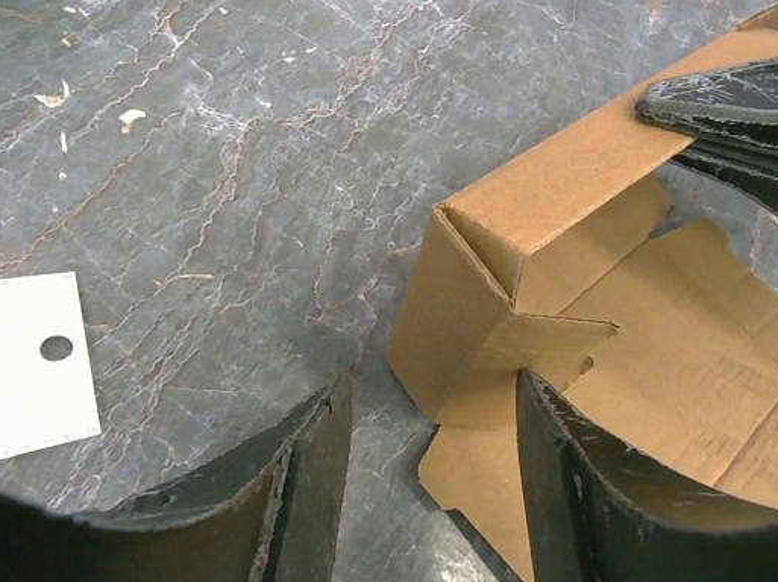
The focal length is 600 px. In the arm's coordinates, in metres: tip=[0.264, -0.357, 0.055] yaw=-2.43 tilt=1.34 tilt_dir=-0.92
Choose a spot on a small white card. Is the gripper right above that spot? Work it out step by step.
Small white card: pixel (18, 372)
Where the gripper would land: (397, 436)
Error right in the picture ~ -0.106 m
Error up in the picture ~ 0.008 m
Picture right, in the arm's axes = (cos(yaw), sin(yaw)) = (cos(-2.43), sin(-2.43)) = (-0.757, -0.653)
Picture up, in the arm's axes = (-sin(yaw), cos(yaw)) = (0.653, -0.757)
Move = error right * picture right + error up * picture up = -0.106 * (-0.757, -0.653) + 0.008 * (0.653, -0.757) = (0.085, 0.063) m
New position = tip + move = (0.264, -0.357) + (0.085, 0.063) = (0.349, -0.294) m
Distance to move = sqrt(0.085**2 + 0.063**2) = 0.106 m
Lined up (within 0.02 m)? 0.106 >= 0.02, so no
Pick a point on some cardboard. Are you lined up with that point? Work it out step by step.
Cardboard: pixel (542, 275)
Where the gripper would land: (397, 436)
Error right in the picture ~ 0.052 m
Error up in the picture ~ 0.063 m
Picture right, in the arm's axes = (cos(yaw), sin(yaw)) = (cos(-2.43), sin(-2.43)) = (-0.757, -0.653)
Picture up, in the arm's axes = (-sin(yaw), cos(yaw)) = (0.653, -0.757)
Move = error right * picture right + error up * picture up = 0.052 * (-0.757, -0.653) + 0.063 * (0.653, -0.757) = (0.002, -0.082) m
New position = tip + move = (0.264, -0.357) + (0.002, -0.082) = (0.266, -0.439) m
Distance to move = sqrt(0.002**2 + (-0.082)**2) = 0.082 m
Lined up (within 0.02 m)? 0.082 >= 0.02, so no
